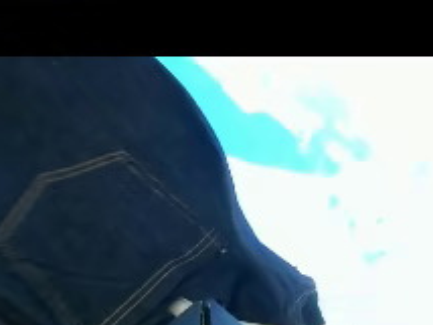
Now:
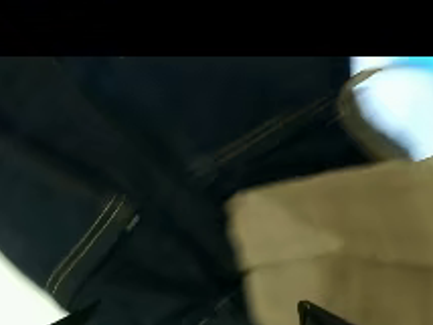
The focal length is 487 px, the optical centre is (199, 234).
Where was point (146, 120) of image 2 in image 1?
[32, 313]
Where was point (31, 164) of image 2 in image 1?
out of view
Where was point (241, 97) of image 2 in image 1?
[122, 267]
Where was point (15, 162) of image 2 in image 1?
out of view
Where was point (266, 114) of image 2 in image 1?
[147, 276]
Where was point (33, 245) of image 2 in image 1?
out of view
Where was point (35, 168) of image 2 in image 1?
out of view
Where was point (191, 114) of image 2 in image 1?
[76, 295]
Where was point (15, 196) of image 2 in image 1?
out of view
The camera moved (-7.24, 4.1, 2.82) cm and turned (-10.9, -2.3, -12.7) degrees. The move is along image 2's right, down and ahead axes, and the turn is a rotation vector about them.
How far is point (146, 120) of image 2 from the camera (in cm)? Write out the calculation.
Same point in image 1: (32, 313)
Lens distortion: small
Without the rotation = (32, 313) rotated by (10.9, 2.3, 12.7) degrees = (51, 184)
Disparity in x = 51 - 146 = -95 px
Pixels from centre = 51 - 199 = -148 px
Depth = (focal length × move right - pixels from centre × move ahead) / disparity = (487 × (-7.24) - (-148) × 2.82) / (-95) = (-3525.88 - (-417.36)) / (-95) = -3108.52 / (-95) = 32.7 cm
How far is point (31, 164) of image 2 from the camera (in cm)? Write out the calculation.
Same point in image 1: out of view, so can't triangulate
Depth ≈ 31.3 cm
